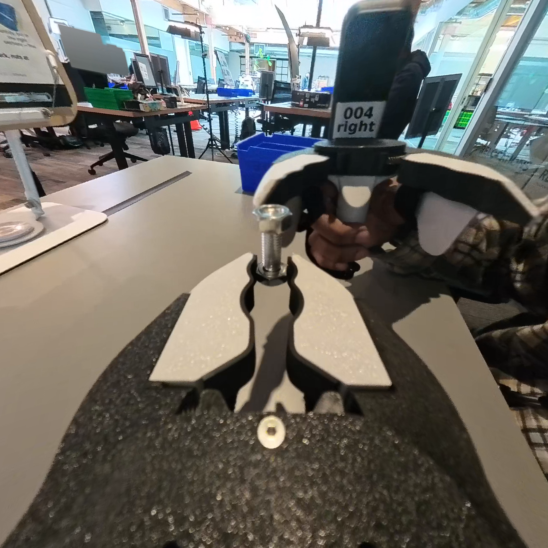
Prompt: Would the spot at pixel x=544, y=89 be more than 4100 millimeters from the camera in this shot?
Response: No.

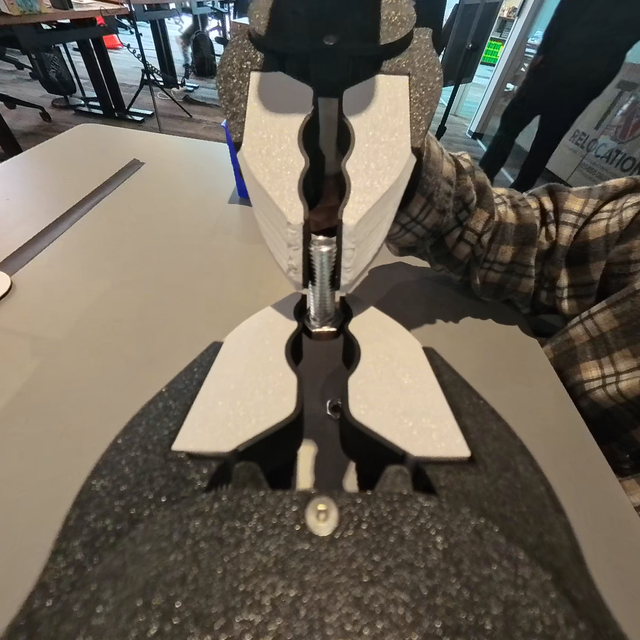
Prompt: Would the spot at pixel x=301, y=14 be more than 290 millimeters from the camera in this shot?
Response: No.

